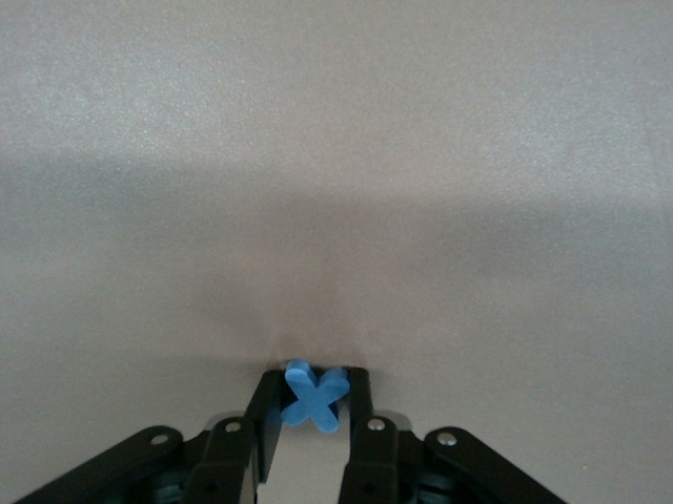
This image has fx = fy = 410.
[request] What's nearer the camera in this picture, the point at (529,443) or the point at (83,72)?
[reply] The point at (83,72).
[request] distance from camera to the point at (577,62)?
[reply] Approximately 13.2 cm.
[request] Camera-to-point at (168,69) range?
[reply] Approximately 13.5 cm.
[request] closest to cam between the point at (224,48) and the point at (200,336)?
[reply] The point at (224,48).
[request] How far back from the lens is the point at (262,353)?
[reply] Approximately 15.5 cm.
